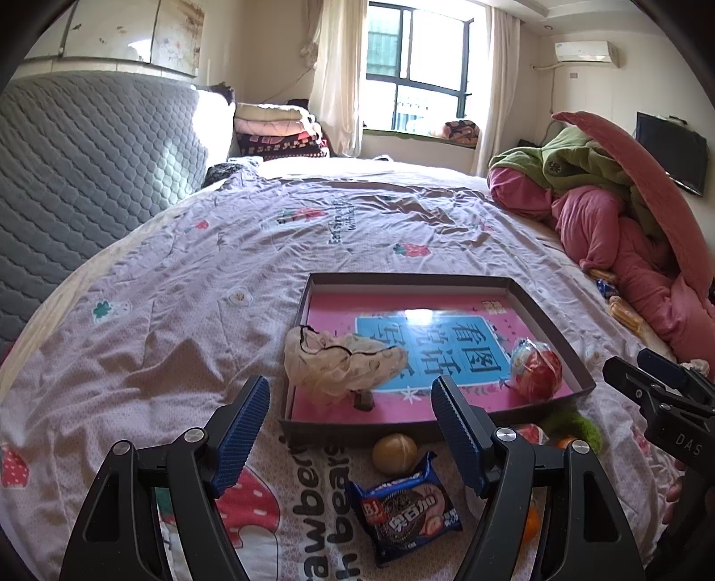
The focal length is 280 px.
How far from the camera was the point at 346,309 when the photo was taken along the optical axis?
34.6cm

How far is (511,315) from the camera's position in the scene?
1.109 ft

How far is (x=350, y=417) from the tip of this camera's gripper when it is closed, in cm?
10.4

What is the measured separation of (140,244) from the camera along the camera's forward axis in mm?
466

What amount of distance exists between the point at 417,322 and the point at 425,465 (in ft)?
0.63

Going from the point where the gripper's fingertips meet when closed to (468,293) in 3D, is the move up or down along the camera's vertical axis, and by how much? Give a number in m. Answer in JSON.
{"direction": "up", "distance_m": 0.054}

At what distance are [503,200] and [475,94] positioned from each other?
9.166ft

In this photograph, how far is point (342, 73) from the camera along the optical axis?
1.83 m

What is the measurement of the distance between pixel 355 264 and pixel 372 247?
0.07 metres

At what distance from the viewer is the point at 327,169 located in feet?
3.68

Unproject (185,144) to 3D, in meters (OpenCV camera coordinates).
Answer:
(-0.705, -0.681, 0.854)

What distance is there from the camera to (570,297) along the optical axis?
15.65 inches

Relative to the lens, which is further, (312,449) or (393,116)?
(393,116)

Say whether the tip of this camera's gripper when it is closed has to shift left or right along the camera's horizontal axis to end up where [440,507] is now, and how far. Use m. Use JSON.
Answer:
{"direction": "right", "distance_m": 0.057}

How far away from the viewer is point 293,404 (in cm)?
22.3

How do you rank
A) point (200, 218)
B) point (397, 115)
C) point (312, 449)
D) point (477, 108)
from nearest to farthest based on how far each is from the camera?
point (312, 449)
point (200, 218)
point (477, 108)
point (397, 115)

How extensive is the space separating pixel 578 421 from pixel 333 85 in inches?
108.56

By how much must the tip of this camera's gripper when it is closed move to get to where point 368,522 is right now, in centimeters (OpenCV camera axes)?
(1.0, 9.9, 0.2)

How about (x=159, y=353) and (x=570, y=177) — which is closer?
(x=159, y=353)

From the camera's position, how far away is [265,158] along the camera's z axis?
1.62 m

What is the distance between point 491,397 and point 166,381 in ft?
1.06

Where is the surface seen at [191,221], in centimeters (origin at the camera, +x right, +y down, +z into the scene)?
(-39.2, -20.7, 56.3)

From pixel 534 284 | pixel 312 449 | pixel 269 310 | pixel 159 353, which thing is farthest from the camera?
pixel 534 284

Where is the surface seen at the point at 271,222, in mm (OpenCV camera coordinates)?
(-177, -182, 561)

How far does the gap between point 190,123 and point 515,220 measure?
4.477 ft

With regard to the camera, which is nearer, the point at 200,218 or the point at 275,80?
the point at 200,218

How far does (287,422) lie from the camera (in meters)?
0.18
